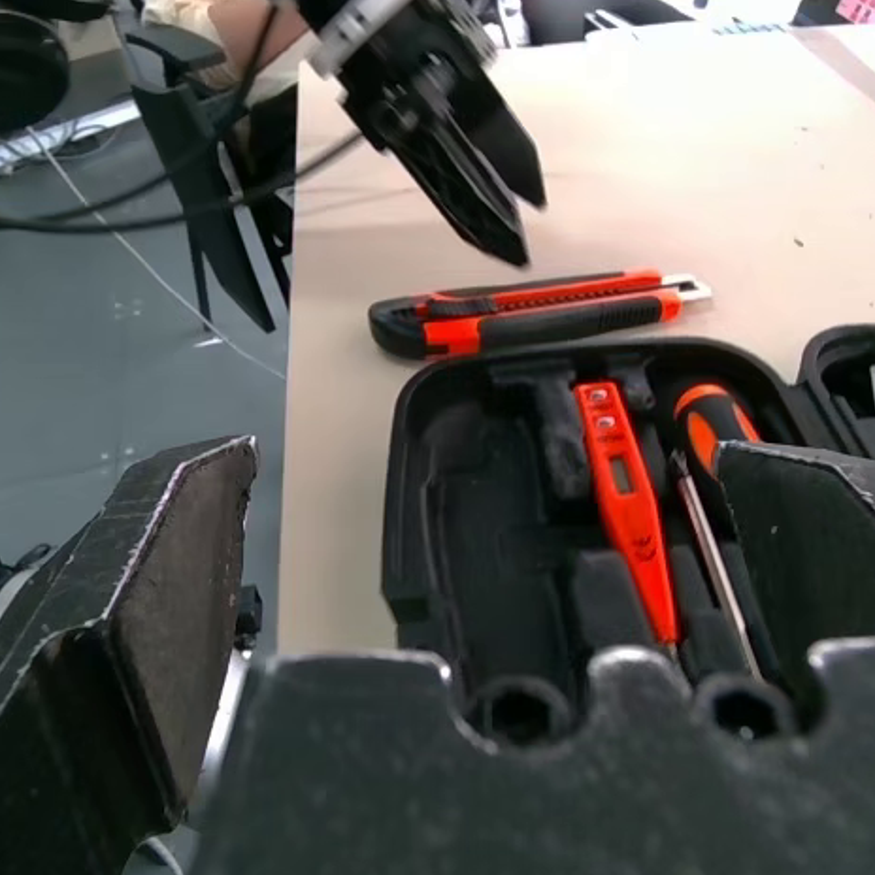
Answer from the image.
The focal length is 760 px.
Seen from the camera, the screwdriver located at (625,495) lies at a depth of 10 inches.
